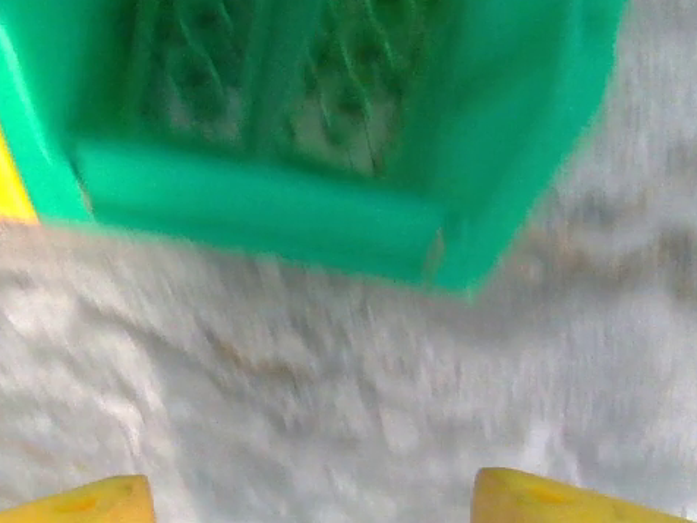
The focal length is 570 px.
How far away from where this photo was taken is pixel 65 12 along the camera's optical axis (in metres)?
0.12

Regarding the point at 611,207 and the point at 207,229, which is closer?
the point at 207,229

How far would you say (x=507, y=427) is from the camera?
191mm

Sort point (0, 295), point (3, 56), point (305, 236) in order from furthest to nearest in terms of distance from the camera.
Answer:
point (0, 295) > point (305, 236) > point (3, 56)

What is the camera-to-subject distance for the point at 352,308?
7.35 inches

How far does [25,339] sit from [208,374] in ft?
0.20

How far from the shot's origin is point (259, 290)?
18.5cm

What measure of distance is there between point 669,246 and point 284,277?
12.5 cm

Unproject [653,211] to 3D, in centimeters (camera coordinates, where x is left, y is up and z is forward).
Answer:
(-9.8, 1.6, 19.0)

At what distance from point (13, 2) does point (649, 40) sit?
17.9cm

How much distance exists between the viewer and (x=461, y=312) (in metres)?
0.19

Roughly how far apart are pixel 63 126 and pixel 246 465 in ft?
0.39

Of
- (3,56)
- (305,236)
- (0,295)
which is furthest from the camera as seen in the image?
(0,295)

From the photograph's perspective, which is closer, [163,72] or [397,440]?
[163,72]

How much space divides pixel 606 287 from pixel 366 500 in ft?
0.35

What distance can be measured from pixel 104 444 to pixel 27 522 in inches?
4.94

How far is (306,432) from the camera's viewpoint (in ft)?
0.62

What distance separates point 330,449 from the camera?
18.9 centimetres

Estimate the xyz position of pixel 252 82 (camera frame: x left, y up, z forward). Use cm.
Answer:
(2.7, 5.1, 16.3)

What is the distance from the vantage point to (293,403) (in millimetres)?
187

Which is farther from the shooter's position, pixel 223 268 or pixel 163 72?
pixel 223 268

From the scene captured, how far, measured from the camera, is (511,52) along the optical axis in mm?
138

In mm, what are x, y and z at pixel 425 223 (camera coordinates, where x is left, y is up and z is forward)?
(-19, 9, 143)
